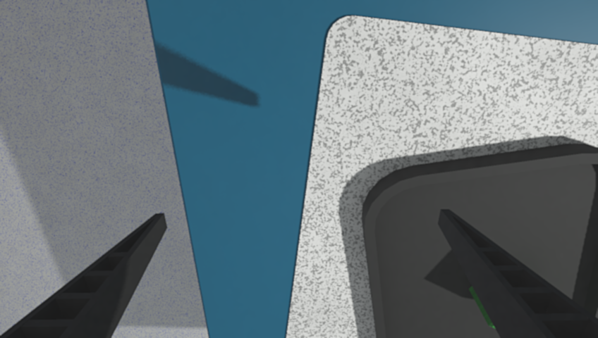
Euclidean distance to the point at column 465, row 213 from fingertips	11.9 cm
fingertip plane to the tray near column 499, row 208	6.3 cm
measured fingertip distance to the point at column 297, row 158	7.2 cm
